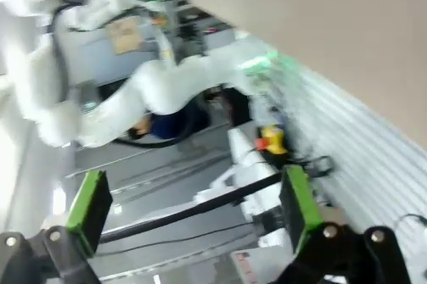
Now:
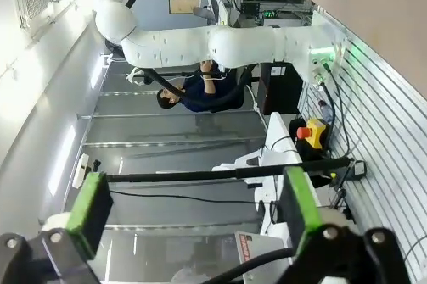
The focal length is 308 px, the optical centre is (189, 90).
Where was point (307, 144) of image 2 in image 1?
[270, 152]
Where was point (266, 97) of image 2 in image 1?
[229, 109]
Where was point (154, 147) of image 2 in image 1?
[142, 186]
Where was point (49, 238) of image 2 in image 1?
on the gripper
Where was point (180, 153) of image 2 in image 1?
[169, 184]
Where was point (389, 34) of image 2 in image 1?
[298, 39]
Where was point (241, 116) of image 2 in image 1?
[217, 132]
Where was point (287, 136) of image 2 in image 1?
[252, 148]
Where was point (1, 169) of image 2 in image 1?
hidden
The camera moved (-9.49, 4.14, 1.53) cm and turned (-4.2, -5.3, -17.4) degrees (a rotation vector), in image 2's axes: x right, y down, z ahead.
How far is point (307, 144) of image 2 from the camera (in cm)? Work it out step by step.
Match in image 1: (270, 152)
Lens distortion: too large to triangulate
Depth by eye ≈ 99.4 cm
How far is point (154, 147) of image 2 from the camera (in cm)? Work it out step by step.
Match in image 1: (142, 186)
Lens distortion: small
Corrected for the turn = (142, 186) rotated by (4.2, 5.3, 17.4) degrees = (149, 147)
Shift in x = 149 − 154 = -5 px, too small to triangulate
Depth by eye ≈ 407.2 cm
